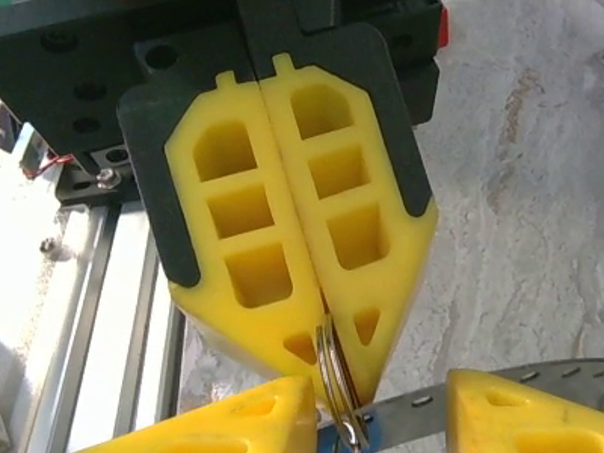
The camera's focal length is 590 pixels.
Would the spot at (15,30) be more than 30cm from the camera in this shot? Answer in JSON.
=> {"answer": false}
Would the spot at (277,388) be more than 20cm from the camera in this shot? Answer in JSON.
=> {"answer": false}
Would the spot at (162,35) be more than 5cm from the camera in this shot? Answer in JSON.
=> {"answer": true}
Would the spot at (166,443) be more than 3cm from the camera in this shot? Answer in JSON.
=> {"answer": true}
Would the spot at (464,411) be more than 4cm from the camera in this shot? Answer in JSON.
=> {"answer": true}
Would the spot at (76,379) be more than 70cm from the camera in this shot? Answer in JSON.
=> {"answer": false}
